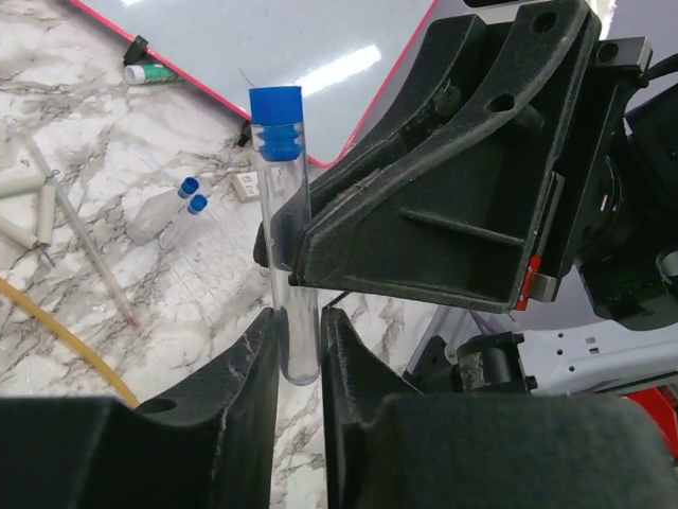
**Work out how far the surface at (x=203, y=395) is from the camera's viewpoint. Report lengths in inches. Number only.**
3.0

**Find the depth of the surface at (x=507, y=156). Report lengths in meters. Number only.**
0.154

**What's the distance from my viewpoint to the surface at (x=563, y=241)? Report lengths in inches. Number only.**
6.3

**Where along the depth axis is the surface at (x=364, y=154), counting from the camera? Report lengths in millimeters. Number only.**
144

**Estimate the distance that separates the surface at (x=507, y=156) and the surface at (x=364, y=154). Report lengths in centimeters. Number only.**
4.9

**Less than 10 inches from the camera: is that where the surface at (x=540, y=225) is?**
yes

